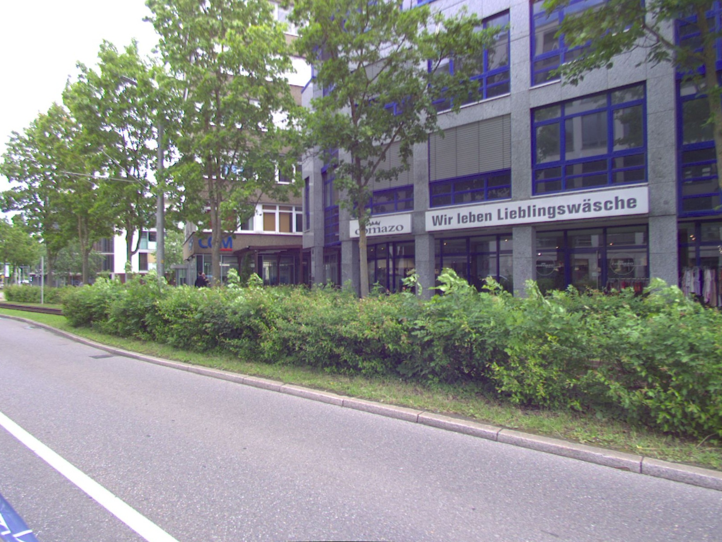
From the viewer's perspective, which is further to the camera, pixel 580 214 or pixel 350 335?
pixel 580 214

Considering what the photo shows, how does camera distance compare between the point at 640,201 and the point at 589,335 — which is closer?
the point at 589,335

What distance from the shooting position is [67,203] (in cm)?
2768

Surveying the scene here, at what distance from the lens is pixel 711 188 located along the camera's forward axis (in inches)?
483

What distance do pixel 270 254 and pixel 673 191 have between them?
72.6ft

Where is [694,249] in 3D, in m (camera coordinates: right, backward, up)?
(10.21, -14.23, 0.63)

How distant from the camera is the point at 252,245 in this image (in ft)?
94.9

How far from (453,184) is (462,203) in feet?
2.66

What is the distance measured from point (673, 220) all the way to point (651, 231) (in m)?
2.79

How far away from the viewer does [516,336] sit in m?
5.18

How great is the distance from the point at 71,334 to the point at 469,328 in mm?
12497

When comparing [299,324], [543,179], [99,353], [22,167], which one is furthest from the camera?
[22,167]

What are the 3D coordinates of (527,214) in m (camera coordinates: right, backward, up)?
(5.25, -14.48, 1.74)

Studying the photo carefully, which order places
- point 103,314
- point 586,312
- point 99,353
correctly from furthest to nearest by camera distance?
point 103,314 > point 99,353 > point 586,312

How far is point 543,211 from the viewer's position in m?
14.2

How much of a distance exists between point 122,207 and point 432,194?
1643cm

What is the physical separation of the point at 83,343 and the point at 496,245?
14.4 m

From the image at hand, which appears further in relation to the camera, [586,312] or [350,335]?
[350,335]

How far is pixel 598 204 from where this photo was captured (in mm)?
13230

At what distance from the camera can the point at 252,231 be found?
95.8 ft

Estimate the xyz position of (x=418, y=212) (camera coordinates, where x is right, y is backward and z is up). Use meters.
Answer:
(2.15, -17.15, 2.15)

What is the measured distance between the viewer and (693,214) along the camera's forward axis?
494 inches

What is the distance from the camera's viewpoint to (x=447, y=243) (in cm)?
1990
